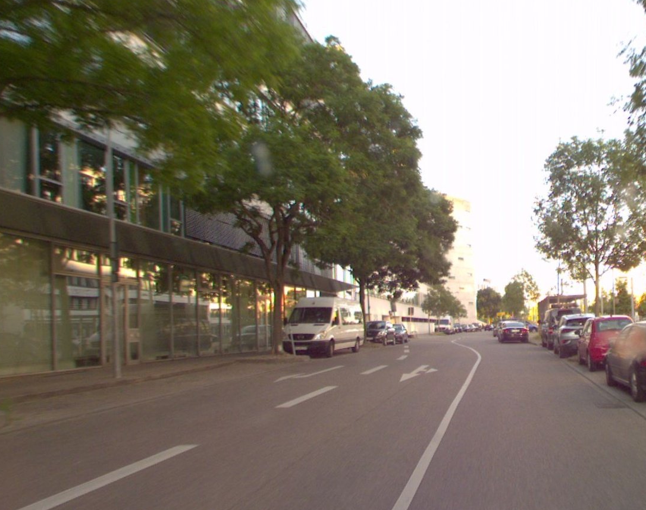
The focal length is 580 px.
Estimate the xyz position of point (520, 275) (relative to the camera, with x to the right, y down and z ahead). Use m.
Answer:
(20.41, 1.83, 56.86)

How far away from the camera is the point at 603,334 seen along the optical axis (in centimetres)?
1421

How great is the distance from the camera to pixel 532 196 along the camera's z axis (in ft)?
59.0

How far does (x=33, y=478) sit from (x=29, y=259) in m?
12.4

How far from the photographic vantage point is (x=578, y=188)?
55.4 ft

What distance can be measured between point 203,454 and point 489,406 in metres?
4.69

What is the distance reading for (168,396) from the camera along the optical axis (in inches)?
508

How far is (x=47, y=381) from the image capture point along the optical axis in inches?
632

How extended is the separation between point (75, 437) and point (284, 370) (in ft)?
33.1

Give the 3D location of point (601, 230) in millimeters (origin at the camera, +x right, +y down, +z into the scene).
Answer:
(8707, -893, 16728)

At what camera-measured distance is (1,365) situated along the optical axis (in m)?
16.8

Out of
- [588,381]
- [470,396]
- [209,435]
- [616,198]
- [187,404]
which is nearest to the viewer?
[209,435]

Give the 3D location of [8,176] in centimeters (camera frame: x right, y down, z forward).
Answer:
(-736, -181, 1757)

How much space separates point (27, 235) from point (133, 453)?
38.3 ft

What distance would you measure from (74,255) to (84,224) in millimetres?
3346

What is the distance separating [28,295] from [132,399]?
6410 millimetres

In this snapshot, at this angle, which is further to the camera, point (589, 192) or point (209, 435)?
point (589, 192)

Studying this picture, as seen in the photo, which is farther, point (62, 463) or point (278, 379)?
point (278, 379)

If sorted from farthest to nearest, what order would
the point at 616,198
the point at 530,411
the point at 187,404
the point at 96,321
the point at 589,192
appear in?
1. the point at 96,321
2. the point at 589,192
3. the point at 616,198
4. the point at 187,404
5. the point at 530,411

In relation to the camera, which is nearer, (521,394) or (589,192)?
(521,394)

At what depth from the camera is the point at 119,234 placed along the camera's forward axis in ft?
61.3

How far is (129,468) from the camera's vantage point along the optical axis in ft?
21.6

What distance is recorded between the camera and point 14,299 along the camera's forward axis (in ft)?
56.8
